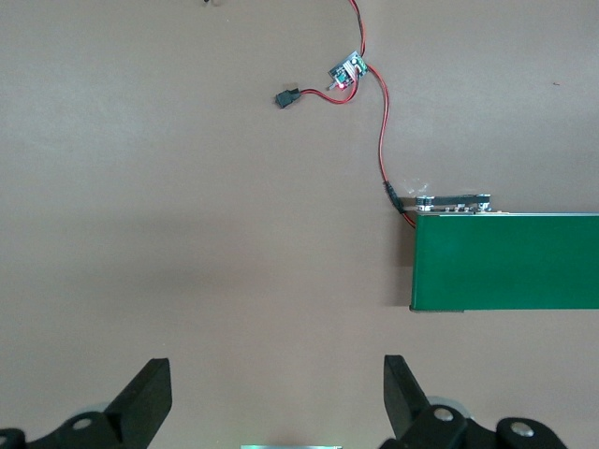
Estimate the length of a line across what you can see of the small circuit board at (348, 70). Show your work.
Physical span ≈ 6.3 cm
Edge pixels: (328, 87), (362, 60)
Span in pixels = √((362 − 328)² + (87 − 60)²) = 43 px
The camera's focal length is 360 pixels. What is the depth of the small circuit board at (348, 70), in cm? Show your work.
Distance = focal length × physical span ÷ span in pixels = 360 × 6.3 ÷ 43 = 52.7 cm
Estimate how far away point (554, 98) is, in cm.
56.2
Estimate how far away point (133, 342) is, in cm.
64.5
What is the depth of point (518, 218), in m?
0.530
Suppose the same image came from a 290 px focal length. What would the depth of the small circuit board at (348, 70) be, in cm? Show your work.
Distance = focal length × physical span ÷ span in pixels = 290 × 6.3 ÷ 43 = 42.5 cm
